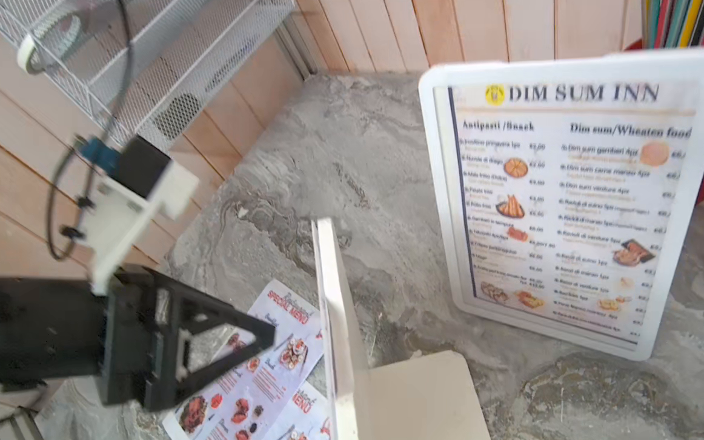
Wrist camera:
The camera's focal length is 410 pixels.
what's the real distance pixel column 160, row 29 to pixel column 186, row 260 30.5 centimeters.
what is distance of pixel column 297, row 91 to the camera 84.1 centimeters.
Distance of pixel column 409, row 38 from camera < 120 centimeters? Yes.
